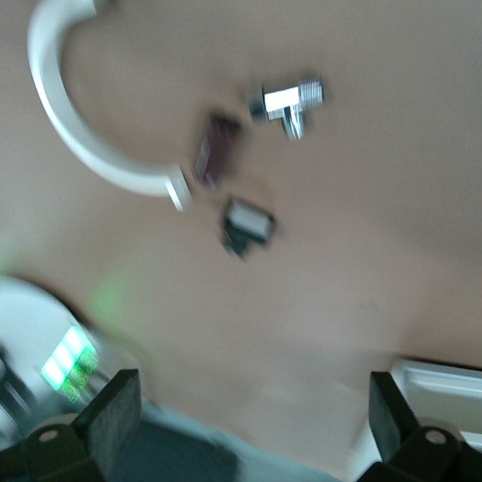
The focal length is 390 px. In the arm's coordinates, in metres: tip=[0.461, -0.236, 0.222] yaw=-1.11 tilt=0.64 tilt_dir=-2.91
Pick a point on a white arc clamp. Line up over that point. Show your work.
White arc clamp: pixel (53, 17)
Where the gripper would land: (309, 147)
Gap right in the image ≈ -0.192 m
Gap up in the image ≈ 0.100 m
Image right, in the arm's axes = (cos(yaw), sin(yaw)) = (cos(-1.11), sin(-1.11)) = (0.445, -0.896)
Image up, in the arm's axes = (-sin(yaw), cos(yaw)) = (0.896, 0.445)
Move = gap right × image right + gap up × image up = -0.192 × (0.445, -0.896) + 0.100 × (0.896, 0.445) = (0.004, 0.217) m
Target = tip + move = (0.461, -0.236) + (0.004, 0.217) = (0.465, -0.019) m
Length of the move = √(0.004² + 0.217²) = 0.217 m
Lined up to begin with (within 0.02 m)? 0.217 ≥ 0.02, so no
